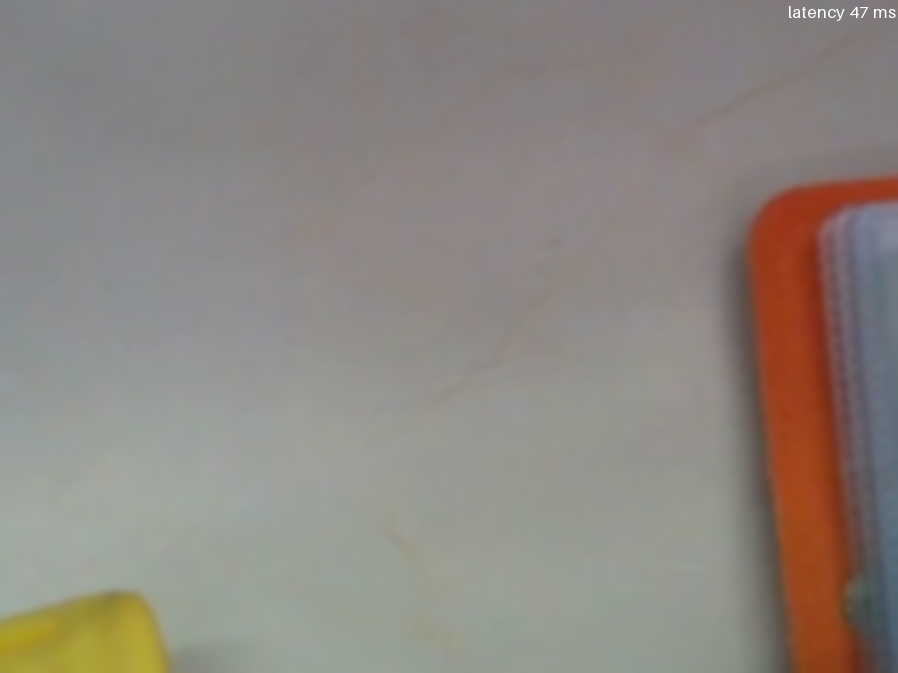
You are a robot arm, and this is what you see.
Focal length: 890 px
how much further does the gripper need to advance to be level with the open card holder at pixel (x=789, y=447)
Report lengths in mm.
approximately 24 mm
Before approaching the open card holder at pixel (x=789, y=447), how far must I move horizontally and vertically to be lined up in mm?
right: 27 mm, up: 8 mm
